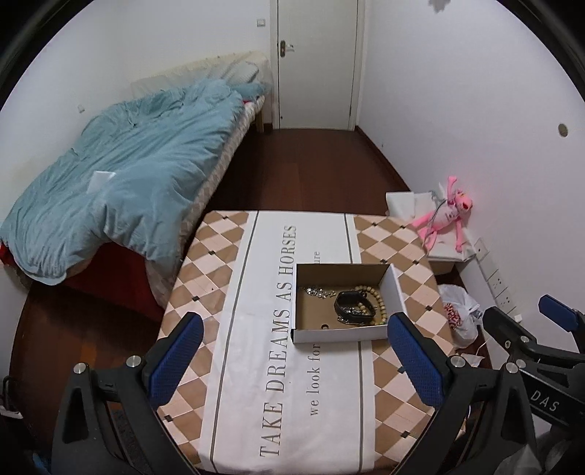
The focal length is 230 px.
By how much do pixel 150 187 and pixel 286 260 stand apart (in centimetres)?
36.8

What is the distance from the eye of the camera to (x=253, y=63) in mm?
1559

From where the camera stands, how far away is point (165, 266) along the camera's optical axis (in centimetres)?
46.1

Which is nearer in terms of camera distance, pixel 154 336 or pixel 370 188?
pixel 154 336

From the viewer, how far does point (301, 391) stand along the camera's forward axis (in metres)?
0.301

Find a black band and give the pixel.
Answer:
[352,300]

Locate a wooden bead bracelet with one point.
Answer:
[380,303]

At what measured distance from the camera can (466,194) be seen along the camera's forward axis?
0.779 metres

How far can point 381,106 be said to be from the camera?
153.7 cm

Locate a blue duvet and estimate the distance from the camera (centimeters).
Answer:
(121, 175), 42.4 centimeters

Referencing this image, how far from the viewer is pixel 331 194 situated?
142.2cm

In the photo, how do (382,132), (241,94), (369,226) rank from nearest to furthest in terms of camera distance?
(369,226)
(241,94)
(382,132)

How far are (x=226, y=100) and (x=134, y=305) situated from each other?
1.219 m

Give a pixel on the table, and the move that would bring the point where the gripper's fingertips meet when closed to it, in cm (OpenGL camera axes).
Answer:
[256,384], offset (-5.9, -18.1, -17.7)

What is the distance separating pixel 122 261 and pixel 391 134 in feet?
6.063

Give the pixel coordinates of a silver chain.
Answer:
(317, 291)

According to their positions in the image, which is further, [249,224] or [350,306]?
[249,224]

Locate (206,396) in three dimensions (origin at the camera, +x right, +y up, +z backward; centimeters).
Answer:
(-14.2, -23.9, -28.5)

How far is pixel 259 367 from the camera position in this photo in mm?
327

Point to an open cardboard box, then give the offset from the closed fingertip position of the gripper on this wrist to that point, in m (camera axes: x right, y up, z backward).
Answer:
(397,289), offset (0.175, -0.034, -0.218)

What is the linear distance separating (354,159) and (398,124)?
52.9 centimetres

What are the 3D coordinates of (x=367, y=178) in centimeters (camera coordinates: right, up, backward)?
(55.2, 52.6, -157.3)

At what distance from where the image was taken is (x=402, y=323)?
0.096 meters
